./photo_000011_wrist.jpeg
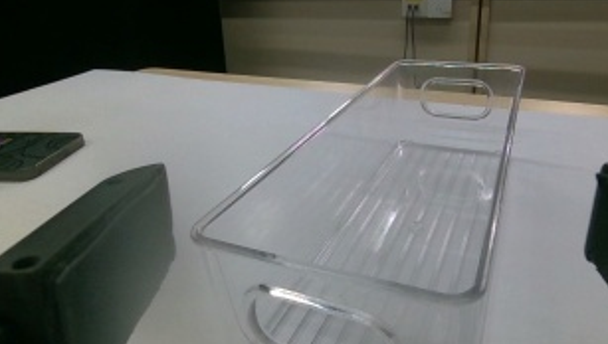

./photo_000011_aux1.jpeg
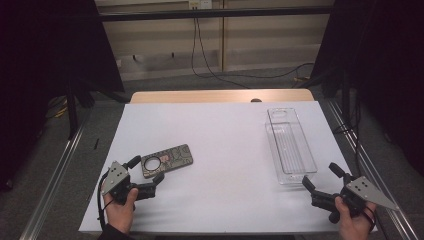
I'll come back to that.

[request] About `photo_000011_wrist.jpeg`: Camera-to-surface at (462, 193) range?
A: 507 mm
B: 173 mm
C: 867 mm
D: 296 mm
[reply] D
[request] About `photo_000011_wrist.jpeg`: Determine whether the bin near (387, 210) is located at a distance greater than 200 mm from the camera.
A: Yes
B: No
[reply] A
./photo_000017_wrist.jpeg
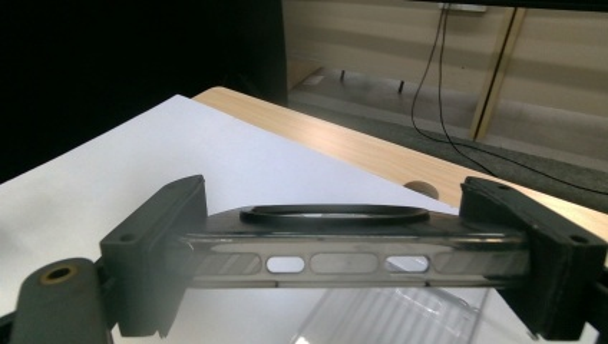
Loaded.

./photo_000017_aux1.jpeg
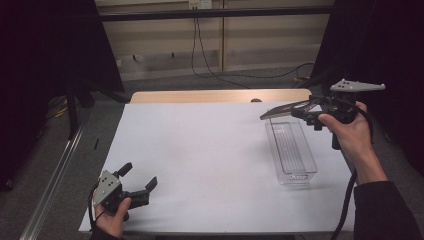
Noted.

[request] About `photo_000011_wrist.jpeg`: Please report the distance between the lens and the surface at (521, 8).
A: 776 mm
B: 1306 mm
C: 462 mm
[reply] B
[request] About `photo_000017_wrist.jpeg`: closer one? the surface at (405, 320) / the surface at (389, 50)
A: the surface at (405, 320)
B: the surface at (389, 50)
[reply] A
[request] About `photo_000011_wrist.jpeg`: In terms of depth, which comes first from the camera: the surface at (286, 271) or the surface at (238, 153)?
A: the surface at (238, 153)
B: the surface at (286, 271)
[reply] B
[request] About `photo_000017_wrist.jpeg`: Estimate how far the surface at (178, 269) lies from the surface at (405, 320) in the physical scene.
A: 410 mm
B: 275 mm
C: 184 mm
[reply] B
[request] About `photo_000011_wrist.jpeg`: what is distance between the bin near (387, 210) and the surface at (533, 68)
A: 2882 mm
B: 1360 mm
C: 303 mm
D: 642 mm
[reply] B
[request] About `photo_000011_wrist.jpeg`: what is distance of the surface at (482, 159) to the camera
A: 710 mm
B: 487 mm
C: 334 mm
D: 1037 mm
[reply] C
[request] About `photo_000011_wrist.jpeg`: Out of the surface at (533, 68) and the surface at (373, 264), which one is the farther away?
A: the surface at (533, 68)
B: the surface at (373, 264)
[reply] A
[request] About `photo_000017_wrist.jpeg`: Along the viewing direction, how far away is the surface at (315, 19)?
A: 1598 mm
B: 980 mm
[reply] A
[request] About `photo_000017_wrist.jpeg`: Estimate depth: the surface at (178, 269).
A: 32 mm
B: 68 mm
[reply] B
